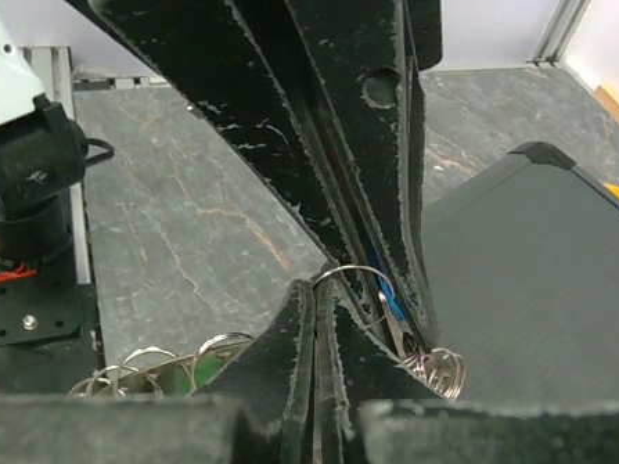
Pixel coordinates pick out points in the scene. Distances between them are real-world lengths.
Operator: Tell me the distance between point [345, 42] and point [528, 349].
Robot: 34.9 cm
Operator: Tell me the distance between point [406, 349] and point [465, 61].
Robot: 86.0 cm
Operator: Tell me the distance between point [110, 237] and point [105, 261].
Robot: 2.7 cm
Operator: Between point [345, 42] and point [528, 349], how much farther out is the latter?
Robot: 29.7 cm
